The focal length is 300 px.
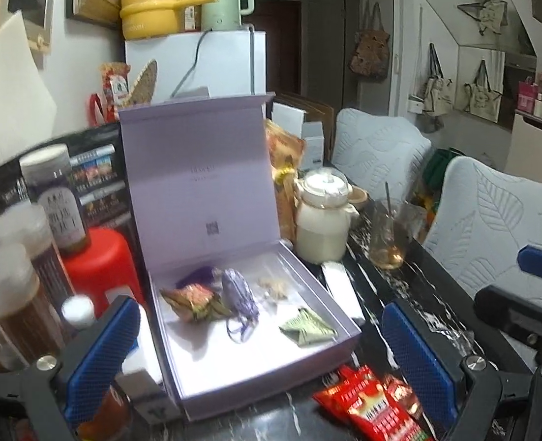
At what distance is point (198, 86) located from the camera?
3.201 ft

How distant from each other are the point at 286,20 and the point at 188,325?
13.140 feet

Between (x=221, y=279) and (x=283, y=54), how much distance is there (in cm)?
384.1

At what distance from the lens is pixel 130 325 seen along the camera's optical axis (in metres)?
0.10

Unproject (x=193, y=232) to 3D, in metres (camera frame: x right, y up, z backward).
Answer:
(-0.116, -0.018, -0.441)

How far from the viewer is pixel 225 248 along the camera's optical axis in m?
0.47

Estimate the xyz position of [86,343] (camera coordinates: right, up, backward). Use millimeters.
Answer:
(-55, -38, -74)

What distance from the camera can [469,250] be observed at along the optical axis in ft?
1.68

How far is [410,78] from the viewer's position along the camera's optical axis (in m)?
1.76

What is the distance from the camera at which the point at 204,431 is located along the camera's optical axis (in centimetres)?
26.9

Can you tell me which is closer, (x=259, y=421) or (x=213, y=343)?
(x=259, y=421)

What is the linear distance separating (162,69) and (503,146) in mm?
2252

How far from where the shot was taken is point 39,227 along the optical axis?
205 millimetres

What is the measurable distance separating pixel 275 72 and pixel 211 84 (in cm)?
307.0

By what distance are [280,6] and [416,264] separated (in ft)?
12.76

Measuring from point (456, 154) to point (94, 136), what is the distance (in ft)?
7.53

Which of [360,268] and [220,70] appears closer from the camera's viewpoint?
[360,268]

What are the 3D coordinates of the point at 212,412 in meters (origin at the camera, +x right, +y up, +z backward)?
(-0.063, -0.216, -0.285)

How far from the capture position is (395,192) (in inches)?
28.63

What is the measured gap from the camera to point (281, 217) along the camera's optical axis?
0.51m

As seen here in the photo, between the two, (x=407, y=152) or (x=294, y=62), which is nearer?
(x=407, y=152)

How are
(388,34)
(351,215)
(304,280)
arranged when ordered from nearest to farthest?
(304,280) < (351,215) < (388,34)

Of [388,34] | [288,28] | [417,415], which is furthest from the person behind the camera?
[288,28]
